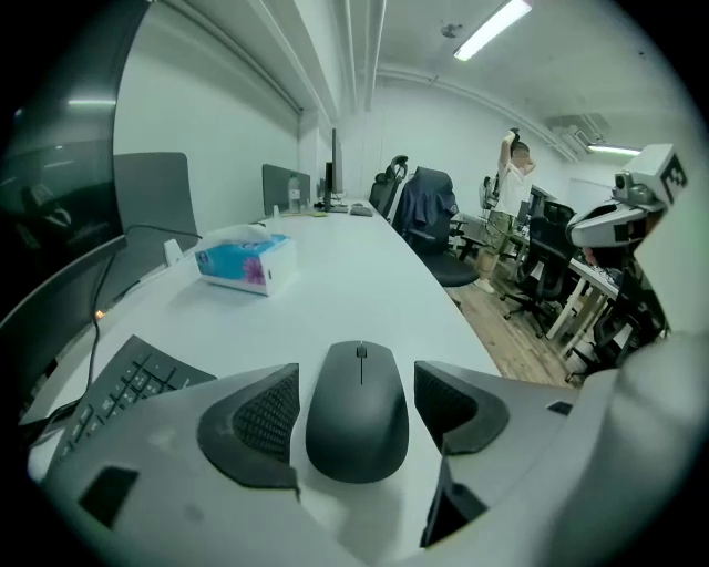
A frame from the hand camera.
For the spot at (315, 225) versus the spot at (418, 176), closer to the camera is the spot at (315, 225).
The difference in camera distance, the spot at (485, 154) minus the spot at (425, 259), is eight hundred sixty-nine millimetres.
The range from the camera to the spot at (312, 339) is one hundred sixty-four millimetres.
